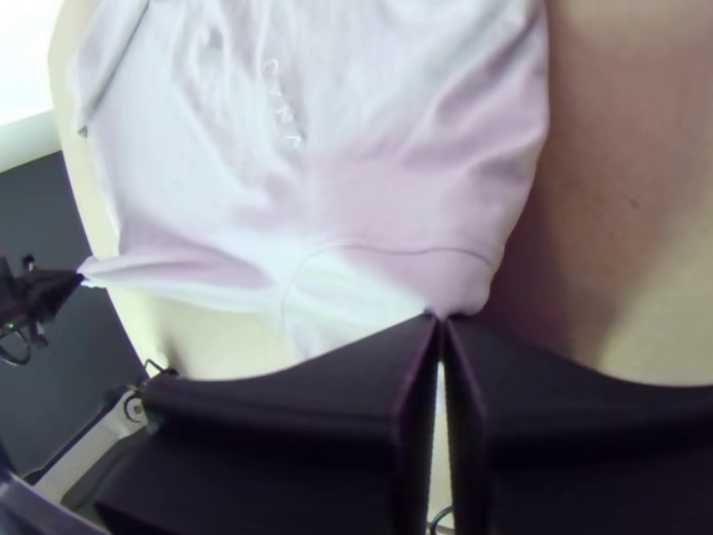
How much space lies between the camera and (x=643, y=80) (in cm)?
11.5

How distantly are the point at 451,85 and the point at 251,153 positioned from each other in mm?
144

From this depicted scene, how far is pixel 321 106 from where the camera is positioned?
20.2 centimetres

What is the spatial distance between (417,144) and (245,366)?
1.070 feet

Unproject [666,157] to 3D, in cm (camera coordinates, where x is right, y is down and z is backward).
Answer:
(11.1, -3.8, -12.1)

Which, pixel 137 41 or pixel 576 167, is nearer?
pixel 576 167

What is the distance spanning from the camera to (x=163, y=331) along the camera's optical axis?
59.8cm

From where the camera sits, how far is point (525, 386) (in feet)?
0.171

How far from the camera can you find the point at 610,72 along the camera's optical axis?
122 mm

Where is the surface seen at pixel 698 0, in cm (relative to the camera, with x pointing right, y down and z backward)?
(11.2, -8.9, -8.7)

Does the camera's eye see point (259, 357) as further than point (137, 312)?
No

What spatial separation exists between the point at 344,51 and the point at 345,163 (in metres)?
0.054

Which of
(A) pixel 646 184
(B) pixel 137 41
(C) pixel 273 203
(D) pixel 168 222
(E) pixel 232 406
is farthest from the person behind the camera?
(D) pixel 168 222

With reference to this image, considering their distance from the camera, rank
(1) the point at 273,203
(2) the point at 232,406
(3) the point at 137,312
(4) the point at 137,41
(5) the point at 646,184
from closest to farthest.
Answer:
1. (2) the point at 232,406
2. (5) the point at 646,184
3. (1) the point at 273,203
4. (4) the point at 137,41
5. (3) the point at 137,312

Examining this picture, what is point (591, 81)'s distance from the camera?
5.03 inches

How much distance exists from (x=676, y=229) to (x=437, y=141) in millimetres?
102

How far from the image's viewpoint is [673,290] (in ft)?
0.458

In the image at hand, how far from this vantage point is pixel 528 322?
0.632 feet

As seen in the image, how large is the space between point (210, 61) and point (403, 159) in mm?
161

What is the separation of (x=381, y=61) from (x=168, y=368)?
680 millimetres

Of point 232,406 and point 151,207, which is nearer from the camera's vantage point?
point 232,406

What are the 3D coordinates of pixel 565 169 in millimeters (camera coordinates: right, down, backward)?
(81, -37, -149)

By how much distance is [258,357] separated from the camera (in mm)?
385
